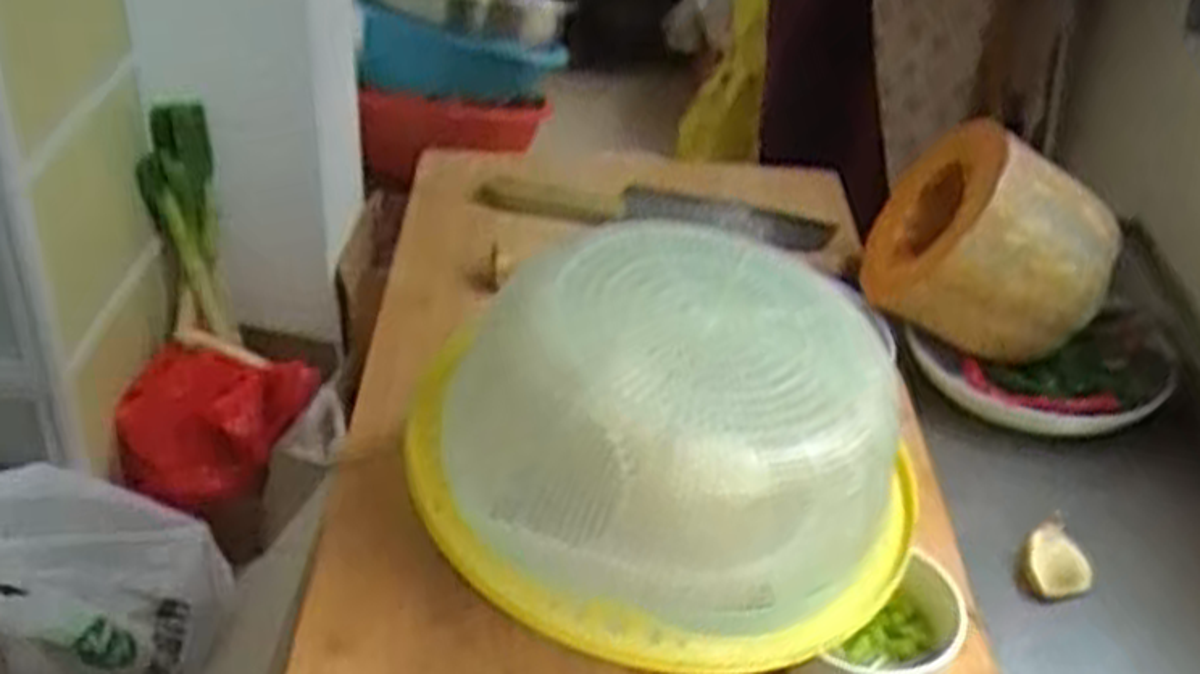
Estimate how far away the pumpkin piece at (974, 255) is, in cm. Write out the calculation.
Opposite edges: (891, 189), (1100, 307)
Real span ~ 17.9 cm
Span in pixels = sqrt((1100 - 891)**2 + (307 - 189)**2) = 240 px
Focal length ~ 1280 px
Distance from the camera = focal length * real span / span in pixels = 1280 * 17.9 / 240 = 95.5 cm
